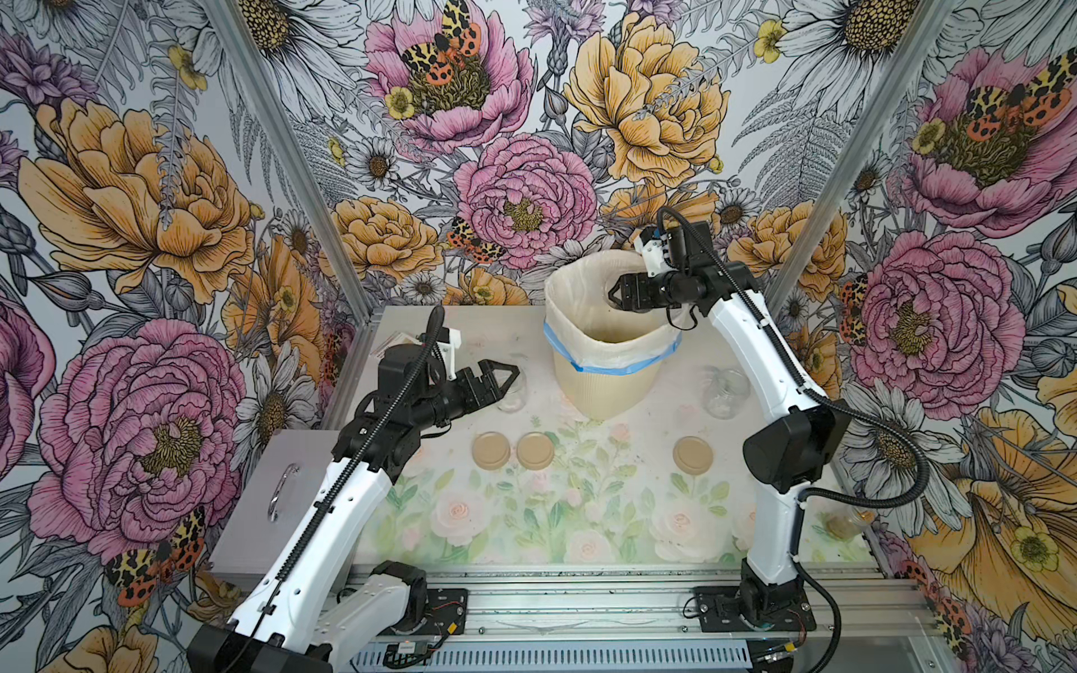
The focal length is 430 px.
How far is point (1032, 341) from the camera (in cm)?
59.8
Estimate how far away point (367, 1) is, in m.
0.735
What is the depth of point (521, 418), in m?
1.018
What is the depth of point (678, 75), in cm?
82.2
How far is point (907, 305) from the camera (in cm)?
80.2
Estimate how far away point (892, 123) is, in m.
0.833
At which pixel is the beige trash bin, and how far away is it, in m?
(604, 402), 1.036 m
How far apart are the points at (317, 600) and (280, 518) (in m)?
0.357
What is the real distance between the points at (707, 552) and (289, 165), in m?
1.169
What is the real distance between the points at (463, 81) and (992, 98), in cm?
87.0
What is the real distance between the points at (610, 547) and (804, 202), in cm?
91.0
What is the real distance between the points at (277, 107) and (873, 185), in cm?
121.6
